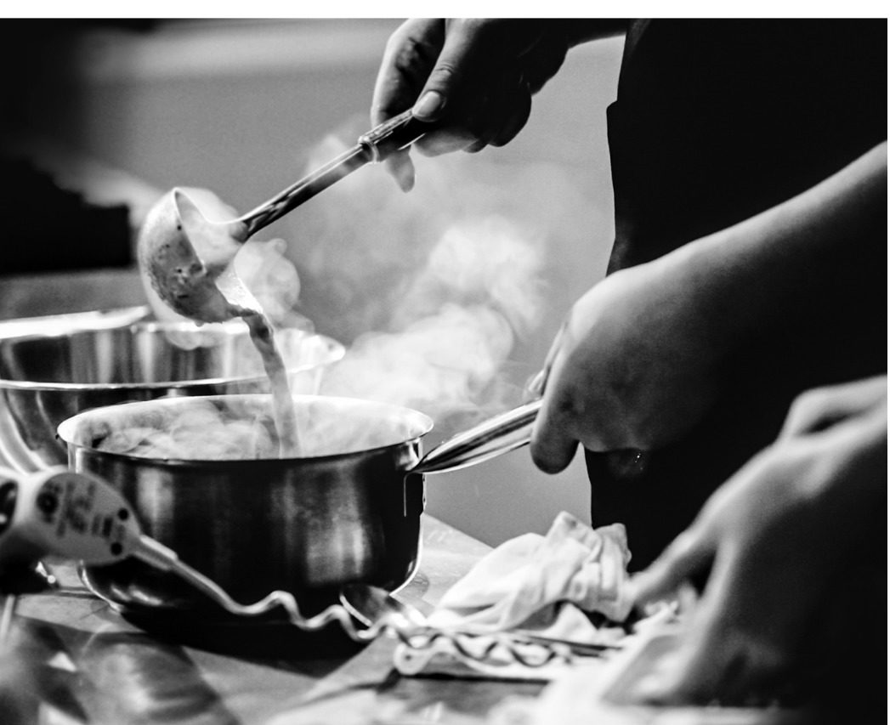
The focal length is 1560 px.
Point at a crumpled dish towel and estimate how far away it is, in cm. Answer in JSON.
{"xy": [530, 606], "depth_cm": 77.2}
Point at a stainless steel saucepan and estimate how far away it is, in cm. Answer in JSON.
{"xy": [276, 497], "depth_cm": 77.4}
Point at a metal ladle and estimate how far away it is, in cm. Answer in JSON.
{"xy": [213, 246], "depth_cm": 89.2}
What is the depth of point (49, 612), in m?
0.86
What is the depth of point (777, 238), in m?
0.75
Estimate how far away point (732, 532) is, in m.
0.70
